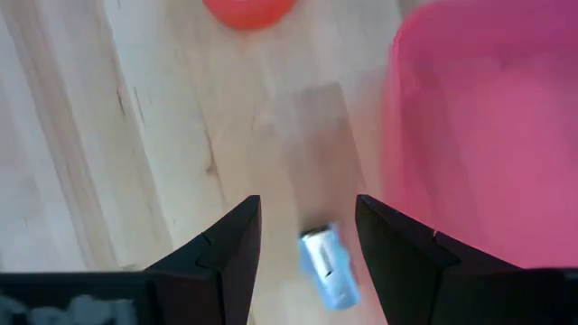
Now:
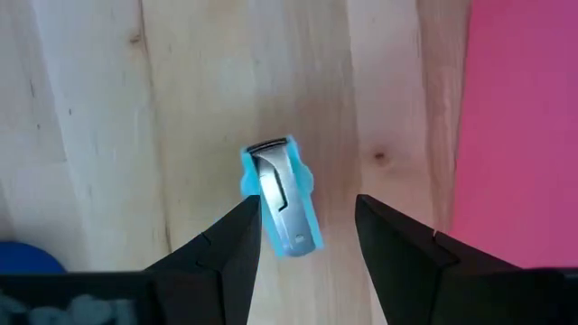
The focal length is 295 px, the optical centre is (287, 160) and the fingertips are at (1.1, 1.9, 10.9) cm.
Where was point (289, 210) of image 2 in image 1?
[334, 275]
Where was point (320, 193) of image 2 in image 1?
[354, 264]
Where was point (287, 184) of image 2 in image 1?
[331, 257]
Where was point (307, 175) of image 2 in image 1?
[342, 251]
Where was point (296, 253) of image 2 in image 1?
[341, 307]
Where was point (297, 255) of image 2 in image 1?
[342, 309]
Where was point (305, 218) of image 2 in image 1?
[345, 280]
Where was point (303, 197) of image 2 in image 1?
[341, 267]
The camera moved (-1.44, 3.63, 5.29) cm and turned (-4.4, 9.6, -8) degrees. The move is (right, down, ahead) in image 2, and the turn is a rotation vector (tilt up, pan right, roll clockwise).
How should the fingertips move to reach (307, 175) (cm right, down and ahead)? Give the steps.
Match in image 1: (342, 251)
Lens distortion: small
Corrected for the turn = (342, 251) rotated by (4.4, -9.6, 8) degrees = (280, 229)
Shift in y = 229 - 175 = 54 px
Pixels from centre = 229 - 160 = 69 px
Depth = (focal length * move down - pixels from centre * move ahead) / shift = (295 * 3.63 - 69 * 5.29) / 54 = (1070.85 - 365.01) / 54 = 705.84 / 54 = 13.1 cm
Right of the camera = (x - centre x) * depth / focal length = (307 - 287) * 13.1 / 295 = 0.9 cm
Down from the camera = (y - centre y) * depth / focal length = (175 - 160) * 13.1 / 295 = 0.7 cm
From the fingertips = (right, down, depth) - fingertips = (0.9, 0.7, 13.1) - (1.1, 1.9, 10.9) = (-0.2, -1.2, 2.2) cm
Between the fingers? no
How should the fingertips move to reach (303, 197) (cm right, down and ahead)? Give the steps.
Match in image 1: (341, 267)
Lens distortion: small
Corrected for the turn = (341, 267) rotated by (4.4, -9.6, 8) degrees = (277, 244)
Shift in y = 244 - 197 = 47 px
Pixels from centre = 244 - 160 = 84 px
Depth = (focal length * move down - pixels from centre * move ahead) / shift = (295 * 3.63 - 84 * 5.29) / 47 = (1070.85 - 444.36) / 47 = 626.49 / 47 = 13.3 cm
Right of the camera = (x - centre x) * depth / focal length = (303 - 287) * 13.3 / 295 = 0.7 cm
Down from the camera = (y - centre y) * depth / focal length = (197 - 160) * 13.3 / 295 = 1.7 cm
From the fingertips = (right, down, depth) - fingertips = (0.7, 1.7, 13.3) - (1.1, 1.9, 10.9) = (-0.4, -0.2, 2.4) cm
Between the fingers? no
